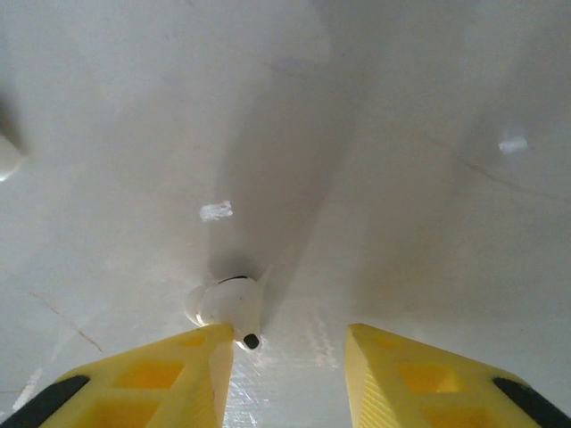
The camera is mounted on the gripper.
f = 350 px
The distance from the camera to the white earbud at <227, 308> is 9.1 cm.
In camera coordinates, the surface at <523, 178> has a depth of 6.7 cm.
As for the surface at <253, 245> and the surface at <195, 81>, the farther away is the surface at <253, 245>.
